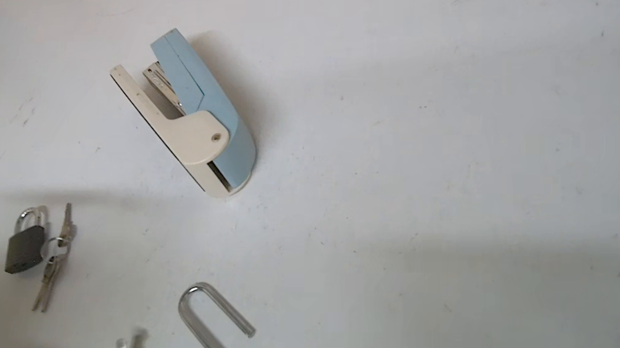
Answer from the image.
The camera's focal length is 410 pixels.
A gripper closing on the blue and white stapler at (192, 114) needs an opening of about 2 inches.
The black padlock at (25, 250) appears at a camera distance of 13 inches.
